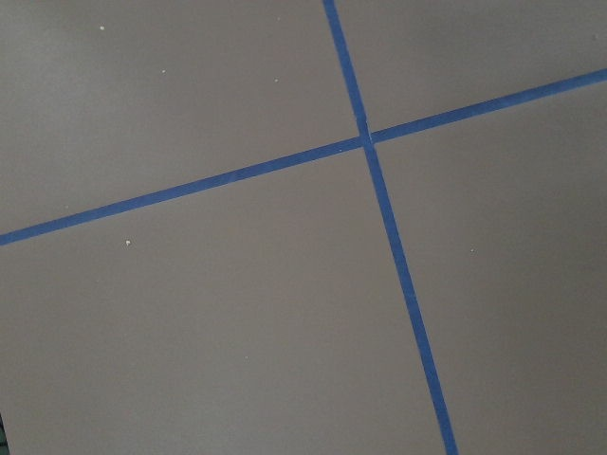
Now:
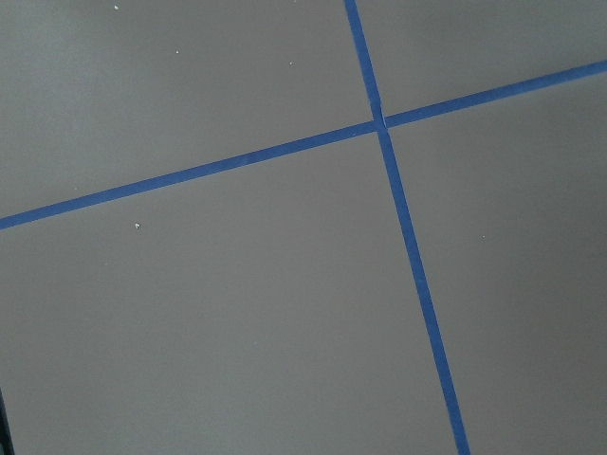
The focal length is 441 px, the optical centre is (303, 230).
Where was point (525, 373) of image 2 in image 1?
[514, 386]
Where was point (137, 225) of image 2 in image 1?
[127, 241]
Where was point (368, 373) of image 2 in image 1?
[357, 387]
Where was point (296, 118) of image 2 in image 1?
[283, 134]
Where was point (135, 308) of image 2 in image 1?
[127, 325]
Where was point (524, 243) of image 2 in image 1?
[510, 256]
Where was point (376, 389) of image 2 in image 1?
[365, 402]
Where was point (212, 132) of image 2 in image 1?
[201, 149]
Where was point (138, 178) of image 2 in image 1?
[129, 196]
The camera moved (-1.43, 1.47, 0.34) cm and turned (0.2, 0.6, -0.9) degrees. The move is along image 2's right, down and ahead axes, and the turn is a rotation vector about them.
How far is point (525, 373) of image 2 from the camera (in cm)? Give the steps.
Same point in image 1: (514, 386)
Lens distortion: small
Corrected for the turn = (514, 386) rotated by (-0.2, -0.6, 0.9) degrees = (506, 390)
Parallax in x = 506 - 525 = -19 px
Pixels from centre = 506 - 303 = 203 px
Depth = (focal length * move right - pixels from centre * move ahead) / parallax = (441 * (-1.43) - 203 * 0.34) / (-19) = (-630.63 - 69.02) / (-19) = -699.65 / (-19) = 36.8 cm
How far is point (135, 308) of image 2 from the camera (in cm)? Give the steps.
Same point in image 1: (127, 325)
Lens distortion: small
Corrected for the turn = (127, 325) rotated by (-0.2, -0.6, 0.9) degrees = (120, 324)
Parallax in y = 324 - 308 = 16 px
Pixels from centre = 324 - 230 = 94 px
Depth = (focal length * move down - pixels from centre * move ahead) / parallax = (441 * 1.47 - 94 * 0.34) / 16 = (648.27 - 31.96) / 16 = 616.31 / 16 = 38.5 cm
